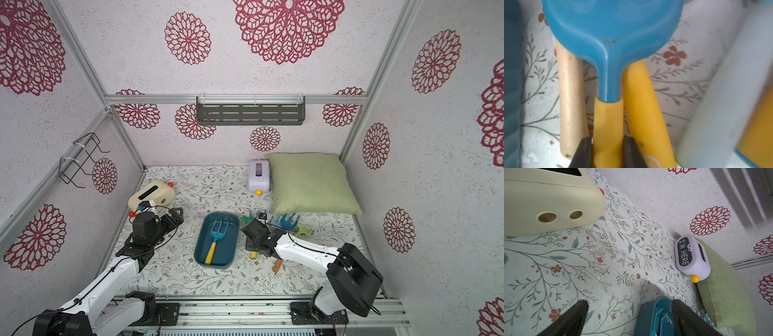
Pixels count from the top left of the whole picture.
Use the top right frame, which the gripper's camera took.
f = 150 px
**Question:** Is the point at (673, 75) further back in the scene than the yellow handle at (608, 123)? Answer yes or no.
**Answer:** yes

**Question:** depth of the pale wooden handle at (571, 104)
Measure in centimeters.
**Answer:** 9.5 cm

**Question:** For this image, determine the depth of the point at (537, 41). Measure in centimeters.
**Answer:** 10.8 cm

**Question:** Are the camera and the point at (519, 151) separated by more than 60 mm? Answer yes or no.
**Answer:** yes

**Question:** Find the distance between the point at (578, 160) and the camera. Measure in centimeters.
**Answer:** 7.3 cm

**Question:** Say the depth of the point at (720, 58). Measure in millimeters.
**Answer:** 114 mm

